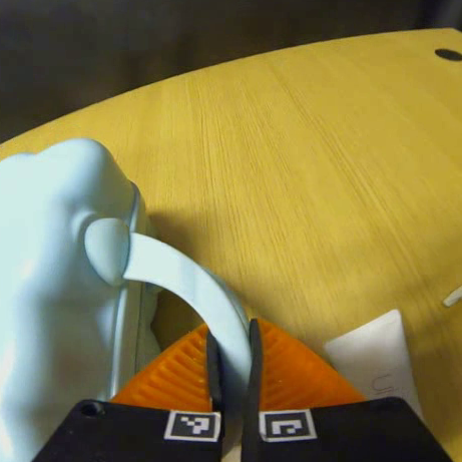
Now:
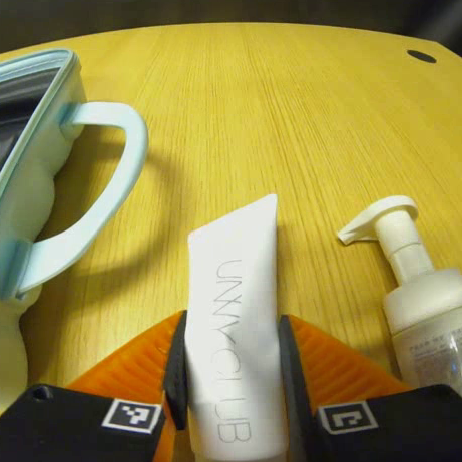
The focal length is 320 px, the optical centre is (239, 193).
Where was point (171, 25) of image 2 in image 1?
[194, 68]
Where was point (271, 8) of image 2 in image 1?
[289, 30]
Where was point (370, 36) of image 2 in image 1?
[393, 41]
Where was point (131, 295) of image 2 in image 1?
hidden
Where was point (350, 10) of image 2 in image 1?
[365, 15]
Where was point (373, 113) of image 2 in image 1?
[439, 152]
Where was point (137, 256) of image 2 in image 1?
hidden
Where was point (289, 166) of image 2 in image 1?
[391, 239]
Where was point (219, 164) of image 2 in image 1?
[331, 251]
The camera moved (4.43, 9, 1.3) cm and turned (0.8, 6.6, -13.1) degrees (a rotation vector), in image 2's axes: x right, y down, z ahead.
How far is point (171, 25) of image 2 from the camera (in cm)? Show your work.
Match in image 1: (194, 68)
Lens distortion: too large to triangulate
Depth by eye ≈ 51.3 cm
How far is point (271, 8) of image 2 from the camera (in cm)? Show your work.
Match in image 1: (289, 30)
Lens distortion: too large to triangulate
Depth by eye ≈ 50.6 cm
